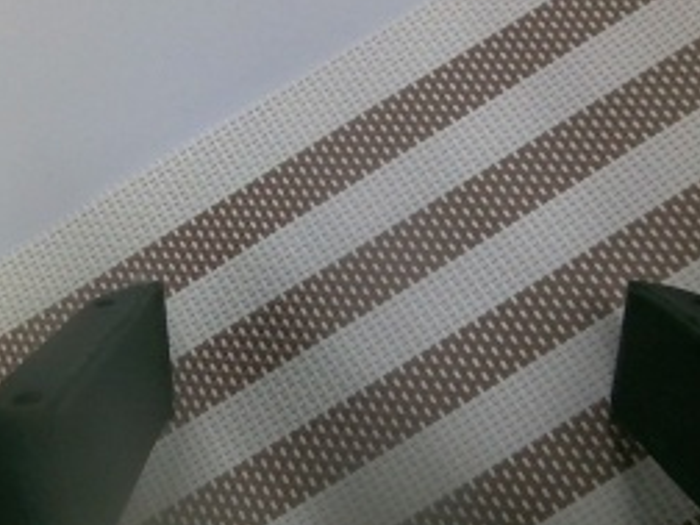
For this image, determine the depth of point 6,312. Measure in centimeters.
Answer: 12.0 centimeters.
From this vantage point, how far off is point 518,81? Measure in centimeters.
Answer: 11.9 centimeters.
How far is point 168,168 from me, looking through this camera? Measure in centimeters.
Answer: 12.2 centimeters.
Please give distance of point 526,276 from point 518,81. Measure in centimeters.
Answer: 3.9 centimeters.
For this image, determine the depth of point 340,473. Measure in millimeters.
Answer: 106 millimeters.
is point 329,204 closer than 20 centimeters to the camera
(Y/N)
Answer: Y.
